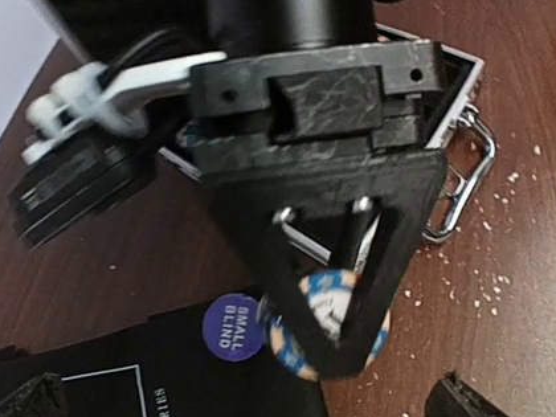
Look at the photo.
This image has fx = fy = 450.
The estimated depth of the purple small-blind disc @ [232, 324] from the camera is 29.4 cm.
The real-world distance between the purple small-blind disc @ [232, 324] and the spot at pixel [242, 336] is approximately 1.1 cm.
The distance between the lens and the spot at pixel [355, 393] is 27.2 cm.
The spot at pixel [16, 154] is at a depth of 49.8 cm.
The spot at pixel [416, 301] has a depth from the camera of 28.9 cm.
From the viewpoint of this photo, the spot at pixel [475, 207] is 30.6 cm away.
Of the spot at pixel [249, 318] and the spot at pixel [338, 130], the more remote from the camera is the spot at pixel [249, 318].
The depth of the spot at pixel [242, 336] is 28.9 cm.
